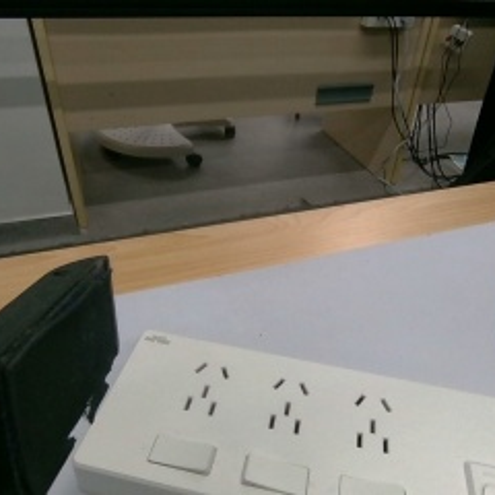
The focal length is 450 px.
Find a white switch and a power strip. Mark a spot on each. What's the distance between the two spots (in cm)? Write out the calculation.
White switch: pixel (180, 454), depth ≈ 20.7 cm
Power strip: pixel (227, 419), depth ≈ 22.4 cm
Difference in the image plane ≈ 2.3 cm
Depth difference = 22.4 − 20.7 = 1.7 cm
Straight-line distance = √(difference in the image plane² + depth difference²) = √(2.3² + 1.7²) = 2.9 cm
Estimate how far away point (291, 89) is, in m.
1.431
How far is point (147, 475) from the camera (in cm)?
20.0
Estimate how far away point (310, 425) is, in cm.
22.4
